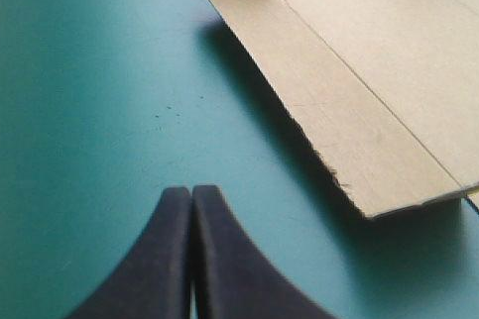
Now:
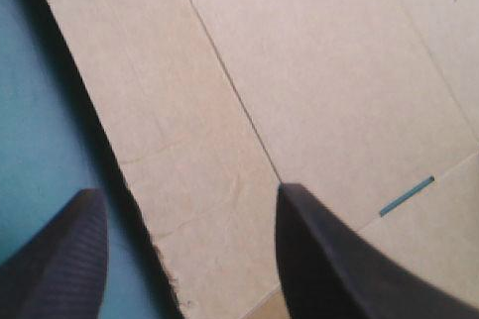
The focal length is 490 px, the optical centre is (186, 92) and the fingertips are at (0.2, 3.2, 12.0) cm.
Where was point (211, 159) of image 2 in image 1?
[354, 116]
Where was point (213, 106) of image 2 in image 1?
[350, 91]
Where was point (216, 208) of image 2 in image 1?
[363, 142]
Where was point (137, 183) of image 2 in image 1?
[298, 116]
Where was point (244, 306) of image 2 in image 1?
[397, 201]
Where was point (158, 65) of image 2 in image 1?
[305, 66]
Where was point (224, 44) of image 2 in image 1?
[354, 63]
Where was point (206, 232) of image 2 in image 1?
[356, 152]
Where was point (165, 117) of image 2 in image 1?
[313, 89]
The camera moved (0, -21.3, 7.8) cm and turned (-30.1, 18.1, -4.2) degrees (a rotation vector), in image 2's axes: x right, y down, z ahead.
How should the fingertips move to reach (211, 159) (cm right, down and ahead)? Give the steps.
In image 1: (354, 116)
Lens distortion: small
With the camera's turn undone = (354, 116) rotated by (30.1, -18.1, 4.2) degrees = (207, -148)
Parallax in y = -148 - 159 = -307 px
Pixels from centre = -148 - 92 = -240 px
Depth = (focal length * move down - pixels from centre * move ahead) / parallax = (490 * (-21.3) - (-240) * 7.8) / (-307) = (-10437 - (-1872)) / (-307) = -8565 / (-307) = 27.9 cm
Right of the camera = (x - centre x) * depth / focal length = (211 - 186) * 27.9 / 490 = 1.4 cm
Down from the camera = (y - centre y) * depth / focal length = (159 - 92) * 27.9 / 490 = 3.8 cm
Offset = (right, down, depth) - fingertips = (1.4, 3.8, 27.9) - (0.2, 3.2, 12.0) = (1.2, 0.6, 15.9) cm
Between the fingers? no
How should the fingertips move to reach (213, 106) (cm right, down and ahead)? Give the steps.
In image 1: (350, 91)
Lens distortion: small
With the camera's turn undone = (350, 91) rotated by (30.1, -18.1, 4.2) degrees = (207, -179)
Parallax in y = -179 - 106 = -285 px
Pixels from centre = -179 - 92 = -271 px
Depth = (focal length * move down - pixels from centre * move ahead) / parallax = (490 * (-21.3) - (-271) * 7.8) / (-285) = (-10437 - (-2113.8)) / (-285) = -8323.2 / (-285) = 29.2 cm
Right of the camera = (x - centre x) * depth / focal length = (213 - 186) * 29.2 / 490 = 1.6 cm
Down from the camera = (y - centre y) * depth / focal length = (106 - 92) * 29.2 / 490 = 0.8 cm
Offset = (right, down, depth) - fingertips = (1.6, 0.8, 29.2) - (0.2, 3.2, 12.0) = (1.4, -2.4, 17.2) cm
Between the fingers? no
